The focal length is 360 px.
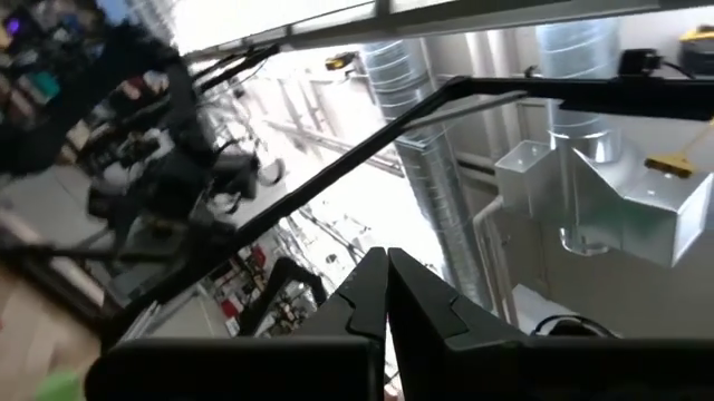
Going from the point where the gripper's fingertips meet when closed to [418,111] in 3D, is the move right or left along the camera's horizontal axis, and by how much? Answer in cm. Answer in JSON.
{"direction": "right", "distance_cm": 15.1}

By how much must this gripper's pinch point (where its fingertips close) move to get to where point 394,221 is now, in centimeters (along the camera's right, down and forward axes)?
(44.5, 20.4, 458.5)

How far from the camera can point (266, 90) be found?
16.603 ft

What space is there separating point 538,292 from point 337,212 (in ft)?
8.80

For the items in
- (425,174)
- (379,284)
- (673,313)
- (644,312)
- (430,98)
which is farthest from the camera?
(425,174)

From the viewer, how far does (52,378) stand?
18.97 inches

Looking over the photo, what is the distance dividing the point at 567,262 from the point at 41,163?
355.7cm

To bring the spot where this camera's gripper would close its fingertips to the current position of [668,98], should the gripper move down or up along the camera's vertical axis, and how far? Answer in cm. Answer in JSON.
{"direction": "up", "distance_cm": 20.8}

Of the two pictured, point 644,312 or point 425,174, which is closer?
point 644,312

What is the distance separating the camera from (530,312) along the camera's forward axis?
378.9cm

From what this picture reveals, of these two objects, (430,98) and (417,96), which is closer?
(430,98)

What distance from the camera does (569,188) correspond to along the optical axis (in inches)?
82.21

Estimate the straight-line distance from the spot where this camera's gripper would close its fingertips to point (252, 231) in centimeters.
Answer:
74.7

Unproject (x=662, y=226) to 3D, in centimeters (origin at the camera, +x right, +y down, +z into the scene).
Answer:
(145.8, 11.0, 172.4)

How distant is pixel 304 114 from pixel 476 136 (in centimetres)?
255.2

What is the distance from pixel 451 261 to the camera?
4.23 metres

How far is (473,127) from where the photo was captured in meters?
3.10

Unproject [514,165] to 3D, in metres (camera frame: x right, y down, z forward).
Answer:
(1.038, -0.257, 2.408)

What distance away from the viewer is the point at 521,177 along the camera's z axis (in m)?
2.38

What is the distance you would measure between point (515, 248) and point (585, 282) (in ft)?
2.22

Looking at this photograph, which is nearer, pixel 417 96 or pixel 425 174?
pixel 417 96

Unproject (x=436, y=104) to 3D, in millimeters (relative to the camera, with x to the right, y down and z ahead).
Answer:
(217, -279, 1010)

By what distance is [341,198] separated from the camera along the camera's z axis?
4.94 metres

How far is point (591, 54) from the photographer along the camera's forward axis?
178.7 centimetres

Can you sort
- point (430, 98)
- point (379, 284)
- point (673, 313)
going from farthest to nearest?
point (673, 313) → point (430, 98) → point (379, 284)

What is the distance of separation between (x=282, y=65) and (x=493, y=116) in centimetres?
303.3

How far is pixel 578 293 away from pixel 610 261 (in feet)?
2.22
